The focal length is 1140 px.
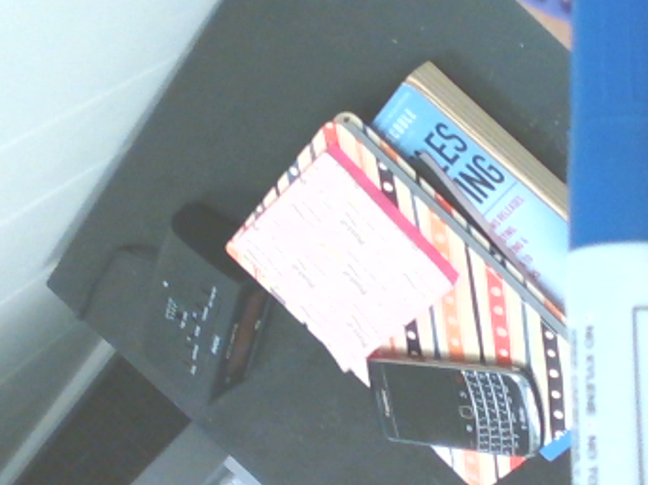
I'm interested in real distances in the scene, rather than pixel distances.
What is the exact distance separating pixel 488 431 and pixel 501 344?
56 millimetres

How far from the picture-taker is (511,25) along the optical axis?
611mm

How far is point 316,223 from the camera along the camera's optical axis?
642mm

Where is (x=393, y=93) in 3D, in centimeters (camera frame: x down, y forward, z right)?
(-8.7, 65.9, 4.0)

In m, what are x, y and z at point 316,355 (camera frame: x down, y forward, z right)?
(0.076, 0.773, -0.005)

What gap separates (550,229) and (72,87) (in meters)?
0.262

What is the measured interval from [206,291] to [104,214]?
0.394ft

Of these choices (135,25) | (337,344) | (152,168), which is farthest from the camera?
(152,168)

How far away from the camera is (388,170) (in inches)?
24.04

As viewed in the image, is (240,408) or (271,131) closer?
(271,131)

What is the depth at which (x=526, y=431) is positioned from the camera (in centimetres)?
64.3

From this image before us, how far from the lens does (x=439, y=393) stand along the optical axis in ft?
2.159

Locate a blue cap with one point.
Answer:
[626,144]

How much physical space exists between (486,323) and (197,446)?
0.311 m

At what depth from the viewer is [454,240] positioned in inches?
24.11

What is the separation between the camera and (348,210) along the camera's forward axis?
0.628 m

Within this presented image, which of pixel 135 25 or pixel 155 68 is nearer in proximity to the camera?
pixel 135 25

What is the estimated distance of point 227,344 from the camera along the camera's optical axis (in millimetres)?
734
